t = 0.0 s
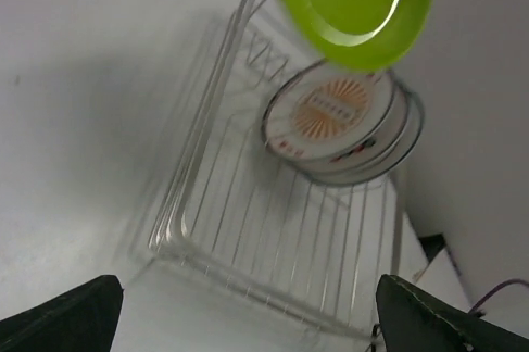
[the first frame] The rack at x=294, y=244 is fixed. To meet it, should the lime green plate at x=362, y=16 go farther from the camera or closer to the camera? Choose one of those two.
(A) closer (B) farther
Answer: B
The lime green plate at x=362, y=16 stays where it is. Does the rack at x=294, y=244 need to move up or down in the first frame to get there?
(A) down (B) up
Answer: B
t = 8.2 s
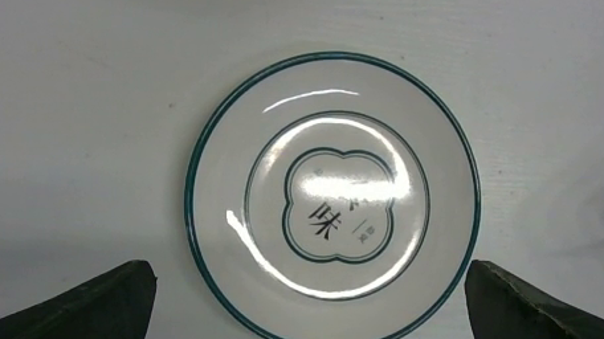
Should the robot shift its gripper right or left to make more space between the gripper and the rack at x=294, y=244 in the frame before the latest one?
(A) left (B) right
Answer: A
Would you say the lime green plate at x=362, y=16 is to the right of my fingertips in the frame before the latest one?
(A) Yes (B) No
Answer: A
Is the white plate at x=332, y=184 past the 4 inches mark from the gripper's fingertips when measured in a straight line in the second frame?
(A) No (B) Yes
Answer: B
